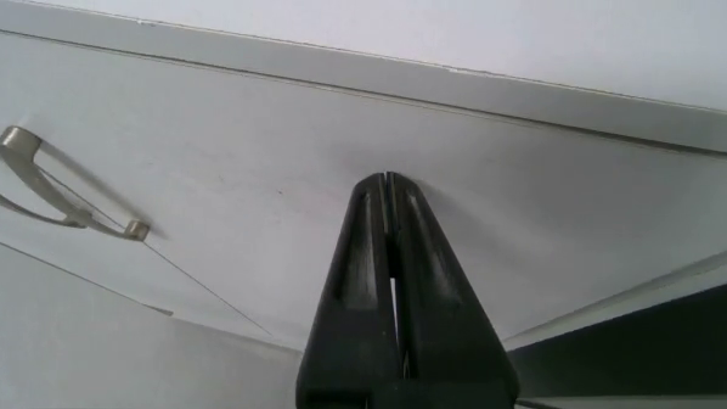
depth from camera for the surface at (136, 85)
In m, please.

Approximately 0.136 meters.

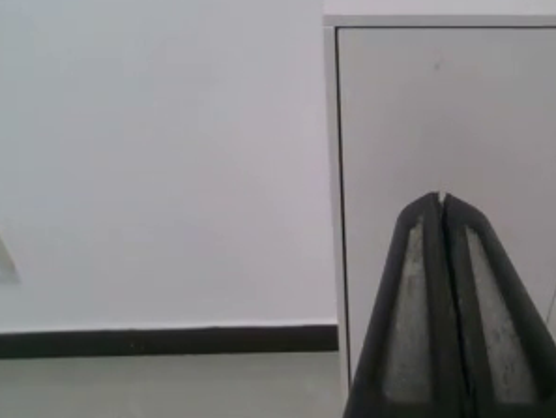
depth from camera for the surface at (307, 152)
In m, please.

Approximately 1.047 meters.

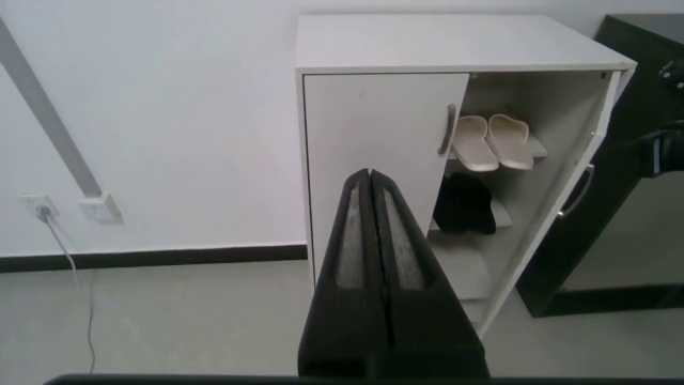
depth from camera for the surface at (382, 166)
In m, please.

Approximately 0.701 meters.

